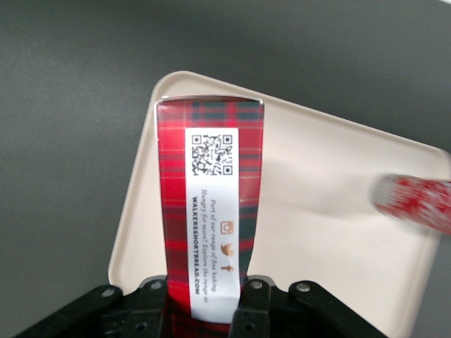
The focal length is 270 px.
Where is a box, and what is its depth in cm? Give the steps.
Location: (212, 183)
Edge pixels: (208, 95), (224, 323)
Span in pixels = sqrt((224 - 208)**2 + (323 - 95)**2) = 229 px
True span ~ 8.4 cm
Distance = focal length * true span / span in pixels = 270 * 8.4 / 229 = 9.9 cm
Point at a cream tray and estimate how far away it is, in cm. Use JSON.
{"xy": [316, 232], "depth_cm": 34.2}
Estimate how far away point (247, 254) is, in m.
0.10
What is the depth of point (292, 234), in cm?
33.9
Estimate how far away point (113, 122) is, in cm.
30.8
